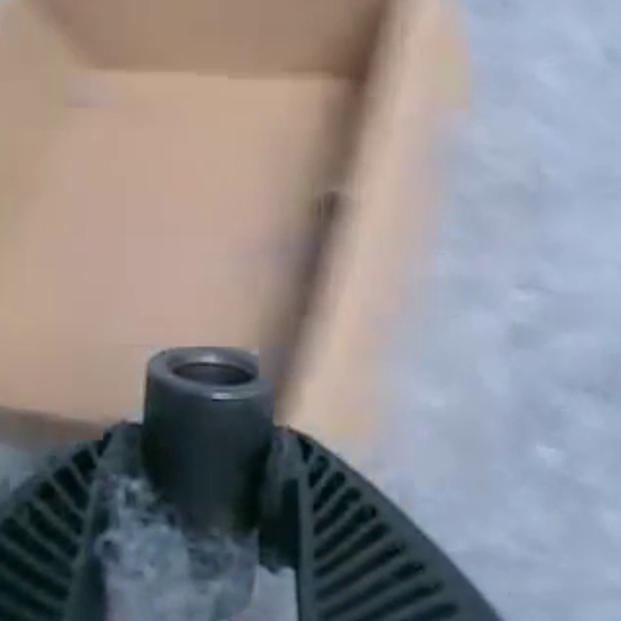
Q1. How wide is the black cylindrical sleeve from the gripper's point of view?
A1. Approximately 1.7cm.

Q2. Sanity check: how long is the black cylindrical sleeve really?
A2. 2.6cm end to end.

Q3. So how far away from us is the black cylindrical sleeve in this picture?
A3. 10.9cm, roughly.

